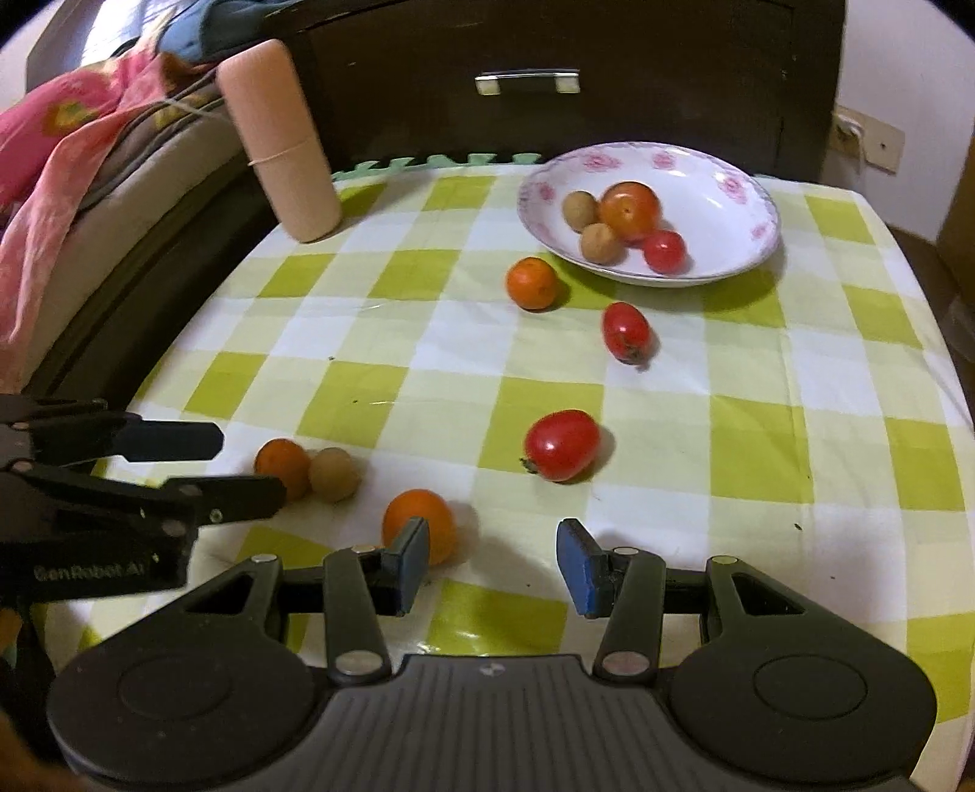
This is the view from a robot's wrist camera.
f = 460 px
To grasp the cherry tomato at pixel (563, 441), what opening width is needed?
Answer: 3.3 centimeters wide.
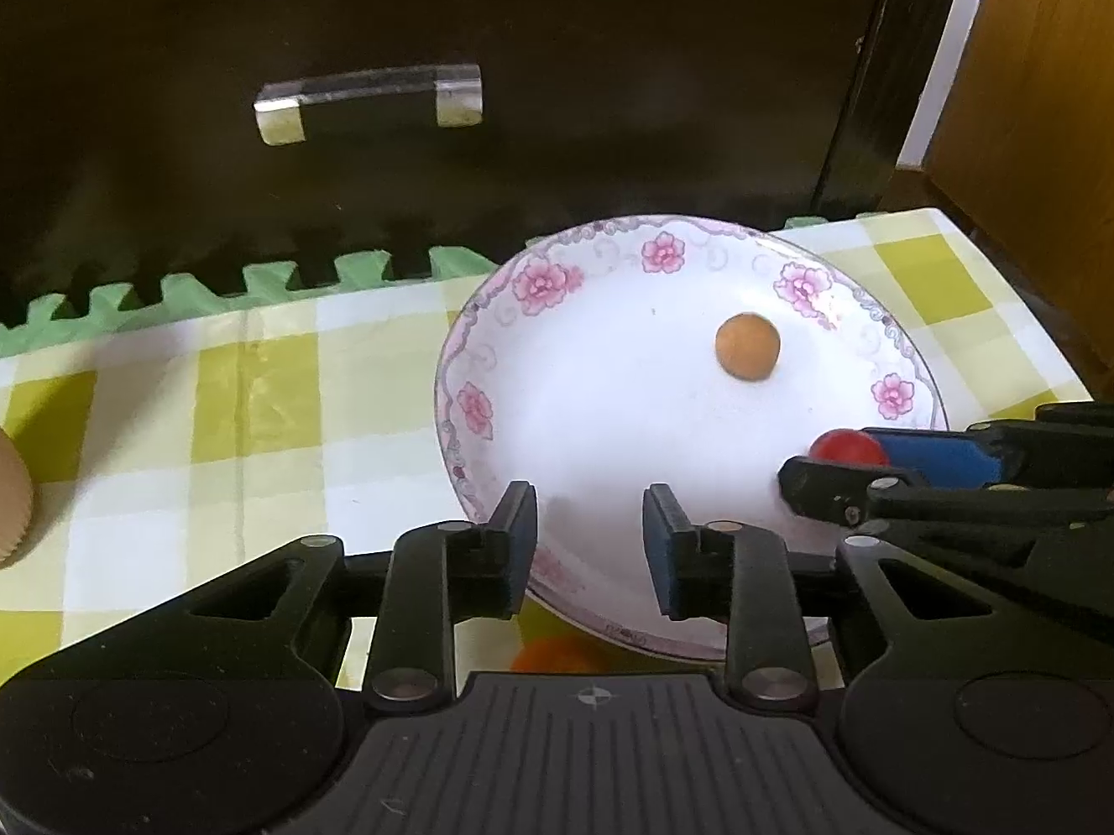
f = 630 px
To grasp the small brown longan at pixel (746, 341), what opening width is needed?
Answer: 2.6 centimeters wide.
